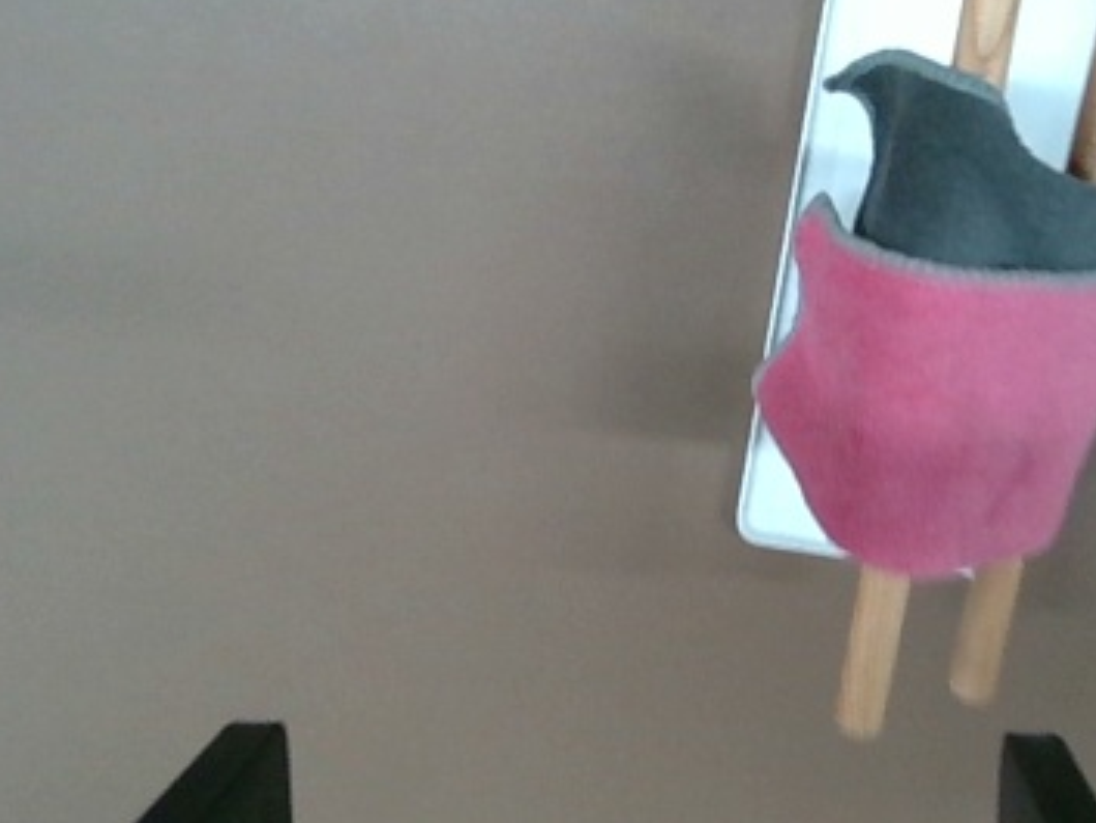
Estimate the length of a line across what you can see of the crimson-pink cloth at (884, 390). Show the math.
True size ~ 10.5 cm
Opposite edges: (764, 365), (1095, 435)
Apparent size = sqrt((1095 - 764)**2 + (435 - 365)**2) = 338 px
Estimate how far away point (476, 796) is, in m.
0.52
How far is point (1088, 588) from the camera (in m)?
0.49
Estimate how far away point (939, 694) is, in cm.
50.1
